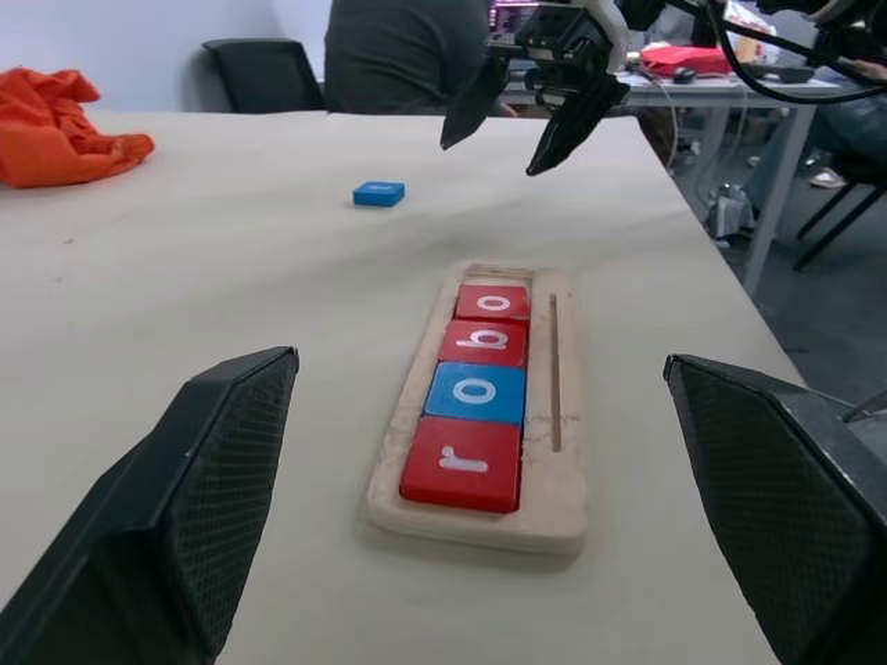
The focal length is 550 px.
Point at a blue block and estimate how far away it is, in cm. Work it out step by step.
Pixel: (466, 391)
Edges: (431, 387), (524, 397)
Size in pixels = √((524 − 431)² + (397 − 387)²) = 94 px
Physical size ≈ 3.2 cm
Depth = focal length × physical size ÷ size in pixels = 550 × 3.2 ÷ 94 = 18.7 cm
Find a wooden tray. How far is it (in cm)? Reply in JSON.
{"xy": [549, 520], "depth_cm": 14.4}
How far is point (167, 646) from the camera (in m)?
0.06
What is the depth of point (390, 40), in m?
1.10
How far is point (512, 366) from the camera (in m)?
0.20
